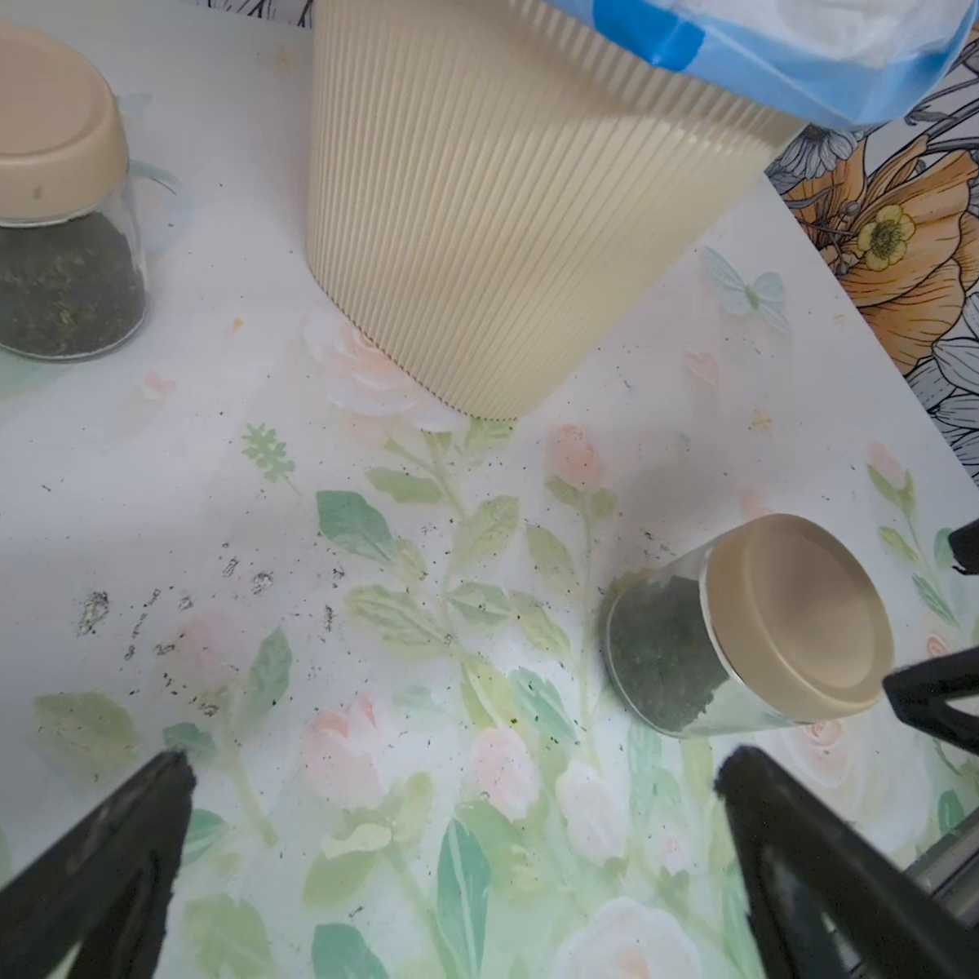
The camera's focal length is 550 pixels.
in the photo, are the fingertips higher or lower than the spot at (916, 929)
higher

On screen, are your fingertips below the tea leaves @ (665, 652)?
yes

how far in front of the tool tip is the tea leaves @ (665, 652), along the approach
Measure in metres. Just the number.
0.142

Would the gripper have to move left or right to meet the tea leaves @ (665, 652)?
right

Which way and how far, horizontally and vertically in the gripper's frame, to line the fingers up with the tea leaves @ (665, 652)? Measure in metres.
right 0.098, down 0.108

